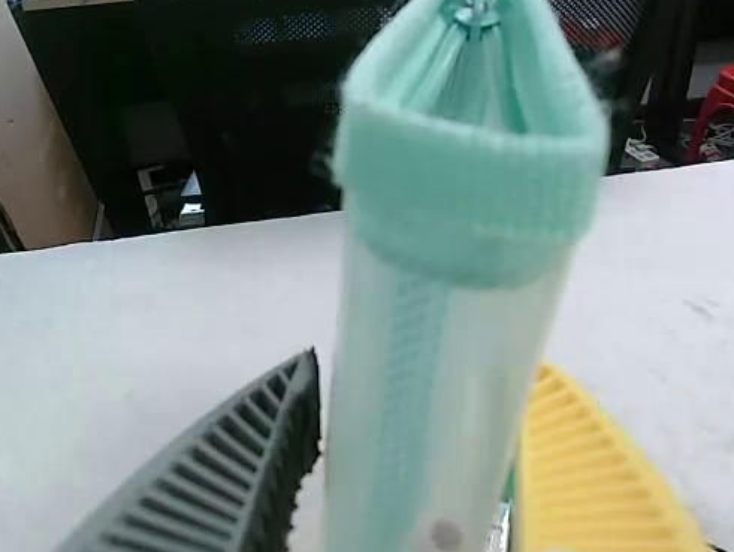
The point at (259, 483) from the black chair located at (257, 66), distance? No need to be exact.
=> 48 cm
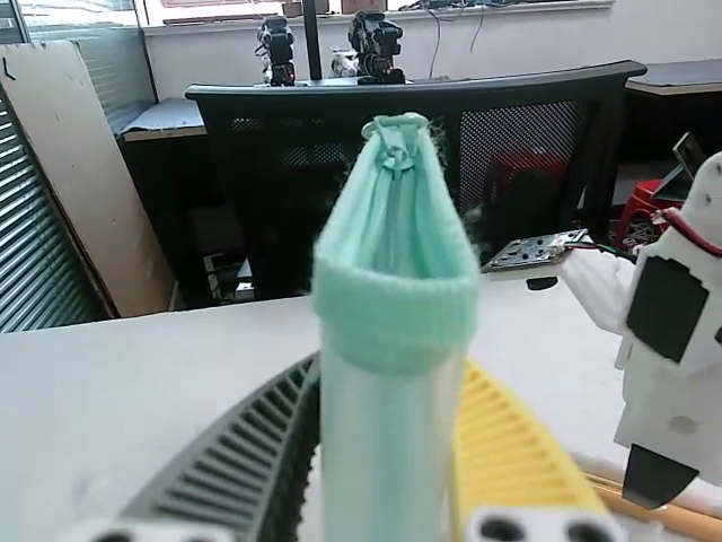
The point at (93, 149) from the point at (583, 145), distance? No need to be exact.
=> 92 cm
